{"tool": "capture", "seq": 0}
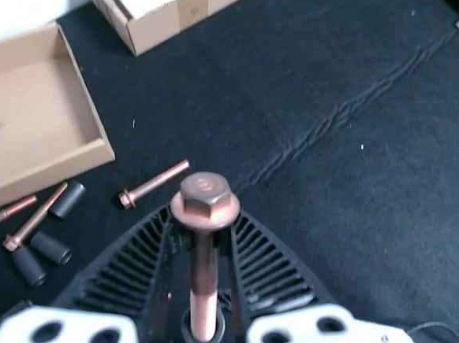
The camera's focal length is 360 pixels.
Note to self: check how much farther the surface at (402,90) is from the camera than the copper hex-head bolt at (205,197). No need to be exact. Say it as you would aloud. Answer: Twenty-seven centimetres
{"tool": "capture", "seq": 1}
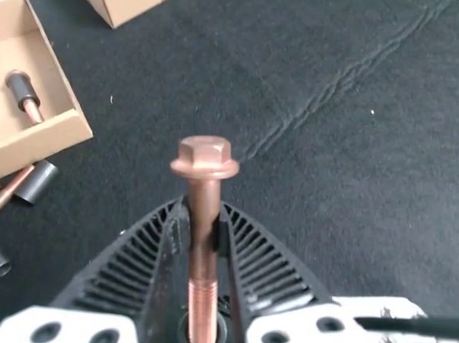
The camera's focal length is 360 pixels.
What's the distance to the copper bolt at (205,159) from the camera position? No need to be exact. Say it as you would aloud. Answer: Twelve centimetres
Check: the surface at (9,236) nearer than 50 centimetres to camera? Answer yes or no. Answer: Yes
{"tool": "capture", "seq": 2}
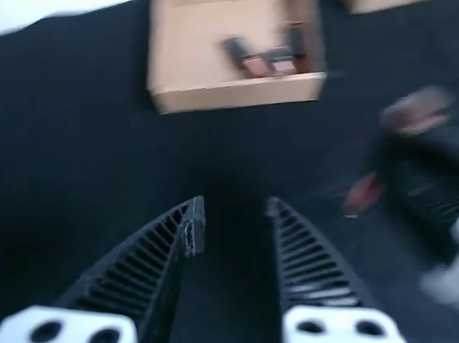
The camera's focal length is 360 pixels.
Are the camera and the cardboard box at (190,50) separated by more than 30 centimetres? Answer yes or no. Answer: Yes
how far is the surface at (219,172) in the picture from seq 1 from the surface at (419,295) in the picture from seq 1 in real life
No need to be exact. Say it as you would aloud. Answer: Twenty-two centimetres
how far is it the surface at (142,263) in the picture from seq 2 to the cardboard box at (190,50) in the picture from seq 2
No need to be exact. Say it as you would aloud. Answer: Thirty-one centimetres
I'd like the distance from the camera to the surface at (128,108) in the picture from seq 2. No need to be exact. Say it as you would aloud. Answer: Thirty-five centimetres
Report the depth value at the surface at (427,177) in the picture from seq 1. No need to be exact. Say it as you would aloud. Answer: Thirty centimetres
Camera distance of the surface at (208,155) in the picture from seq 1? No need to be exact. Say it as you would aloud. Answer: Twelve centimetres
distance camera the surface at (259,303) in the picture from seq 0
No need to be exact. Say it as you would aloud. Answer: Nine centimetres
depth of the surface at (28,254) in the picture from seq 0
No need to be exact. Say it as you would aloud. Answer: Thirty-one centimetres
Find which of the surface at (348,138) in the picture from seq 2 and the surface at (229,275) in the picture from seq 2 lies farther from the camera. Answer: The surface at (348,138) in the picture from seq 2
